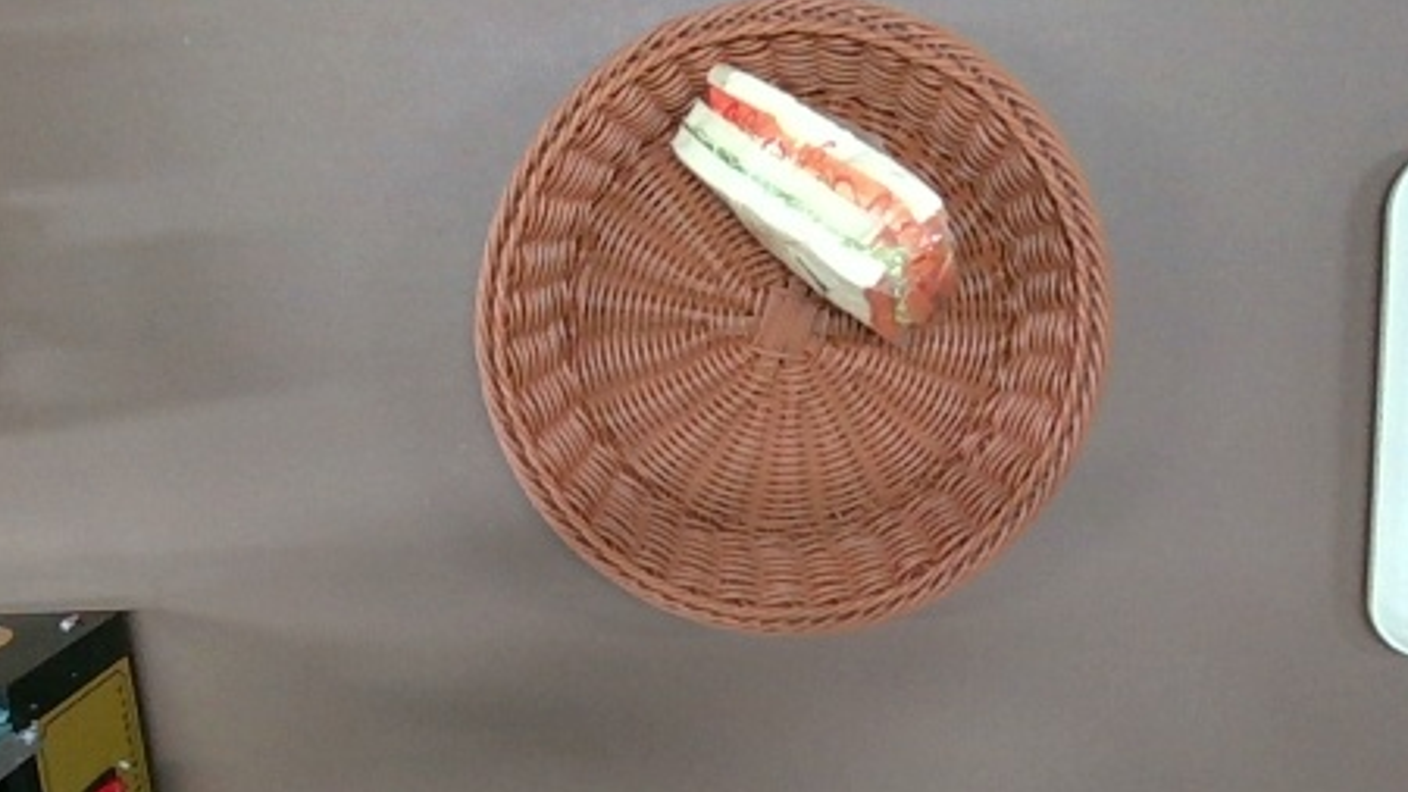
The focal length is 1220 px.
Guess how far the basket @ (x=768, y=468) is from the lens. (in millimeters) The depth is 619 mm.
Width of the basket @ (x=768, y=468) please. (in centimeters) About 29.0 cm, judging by the image.
